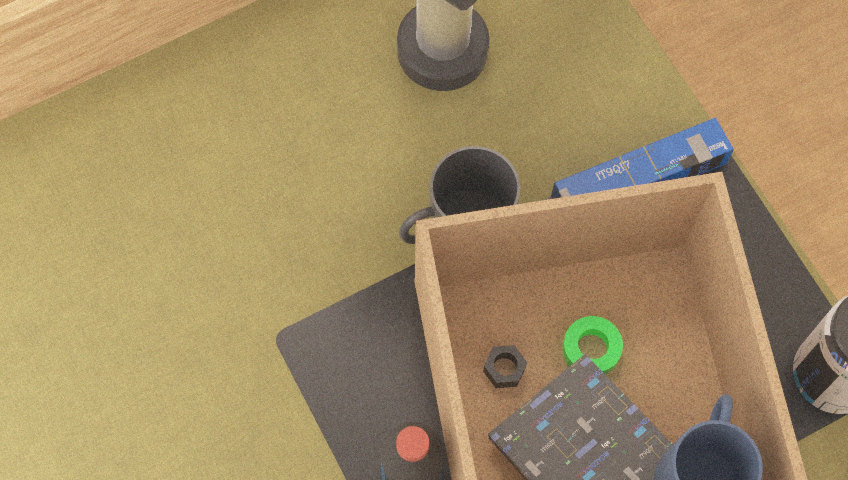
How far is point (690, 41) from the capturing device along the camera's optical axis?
273.2 centimetres

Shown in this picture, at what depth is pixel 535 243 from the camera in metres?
1.483

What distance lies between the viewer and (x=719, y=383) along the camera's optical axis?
151.6 centimetres

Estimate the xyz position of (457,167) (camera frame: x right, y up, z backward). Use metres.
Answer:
(0.035, 0.075, -1.528)

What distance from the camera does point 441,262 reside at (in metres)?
1.486

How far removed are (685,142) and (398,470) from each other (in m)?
0.487

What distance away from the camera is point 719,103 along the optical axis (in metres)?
2.685

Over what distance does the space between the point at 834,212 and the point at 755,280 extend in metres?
1.116

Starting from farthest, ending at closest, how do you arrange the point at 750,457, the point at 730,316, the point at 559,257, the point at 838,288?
the point at 838,288, the point at 559,257, the point at 730,316, the point at 750,457

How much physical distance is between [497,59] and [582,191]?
201 millimetres

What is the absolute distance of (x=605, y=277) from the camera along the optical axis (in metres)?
1.557

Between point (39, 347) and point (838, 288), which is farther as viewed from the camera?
point (838, 288)

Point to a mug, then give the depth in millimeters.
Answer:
[712, 451], 1425 millimeters

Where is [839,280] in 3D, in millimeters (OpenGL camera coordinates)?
(722, -70, -2561)

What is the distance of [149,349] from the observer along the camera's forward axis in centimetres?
152.6

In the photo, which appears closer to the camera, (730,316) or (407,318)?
(730,316)

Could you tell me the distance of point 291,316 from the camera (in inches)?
60.68

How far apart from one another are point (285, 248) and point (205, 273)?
8.8cm
